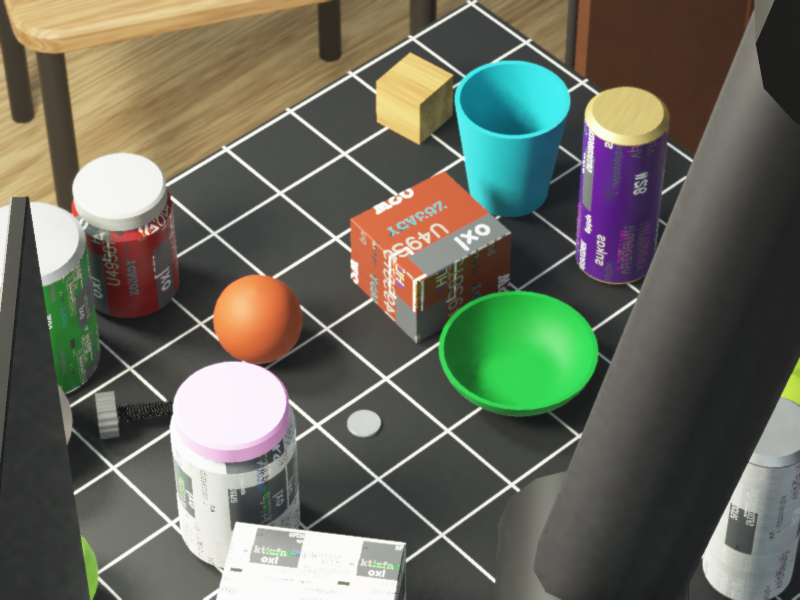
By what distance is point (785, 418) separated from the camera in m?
1.421

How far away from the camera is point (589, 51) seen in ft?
8.060

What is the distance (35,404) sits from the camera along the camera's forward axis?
1085 millimetres

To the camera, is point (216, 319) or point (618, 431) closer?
point (618, 431)

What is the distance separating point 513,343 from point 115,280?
0.847 feet

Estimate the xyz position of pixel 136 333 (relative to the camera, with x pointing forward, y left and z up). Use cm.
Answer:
(164.7, 17.1, -2.2)

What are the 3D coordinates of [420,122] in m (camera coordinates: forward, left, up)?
(1.753, -0.014, 0.123)

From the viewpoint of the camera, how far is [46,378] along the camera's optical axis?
1.127m

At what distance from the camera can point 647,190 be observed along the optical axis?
5.292 feet

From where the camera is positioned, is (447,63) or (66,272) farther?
(447,63)

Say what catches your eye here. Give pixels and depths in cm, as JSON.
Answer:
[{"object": "block", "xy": [414, 98], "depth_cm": 174.3}, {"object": "cup", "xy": [511, 110], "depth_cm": 172.3}]

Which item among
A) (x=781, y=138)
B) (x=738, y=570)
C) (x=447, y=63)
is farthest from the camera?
(x=447, y=63)

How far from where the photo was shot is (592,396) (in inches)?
63.36

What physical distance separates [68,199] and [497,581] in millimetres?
1294

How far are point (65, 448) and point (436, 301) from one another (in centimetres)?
47.1

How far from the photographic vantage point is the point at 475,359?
1624 millimetres

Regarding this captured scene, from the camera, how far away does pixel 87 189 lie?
5.249 ft

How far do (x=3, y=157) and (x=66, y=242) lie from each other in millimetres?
1458
